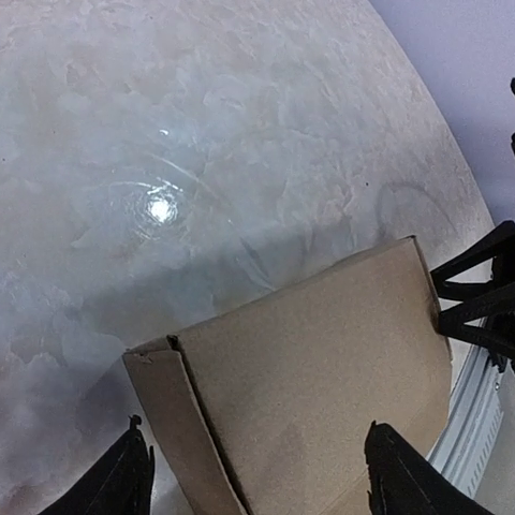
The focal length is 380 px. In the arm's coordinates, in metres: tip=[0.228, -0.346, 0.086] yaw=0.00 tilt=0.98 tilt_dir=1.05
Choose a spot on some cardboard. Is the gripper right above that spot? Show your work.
Cardboard: pixel (263, 397)
Where the gripper would land: (207, 436)
Error right in the picture ~ 0.022 m
Error up in the picture ~ 0.013 m
Picture right, in the arm's axes = (cos(yaw), sin(yaw)) = (cos(0.00), sin(0.00)) = (1.000, 0.000)
Picture up, in the arm's axes = (-sin(yaw), cos(yaw)) = (0.000, 1.000)
Move = error right * picture right + error up * picture up = 0.022 * (1.000, 0.000) + 0.013 * (0.000, 1.000) = (0.022, 0.013) m
Goal = tip + move = (0.228, -0.346) + (0.022, 0.013) = (0.250, -0.333) m
Length of the move = sqrt(0.022**2 + 0.013**2) = 0.026 m
Lined up (within 0.02 m)? 0.026 >= 0.02, so no
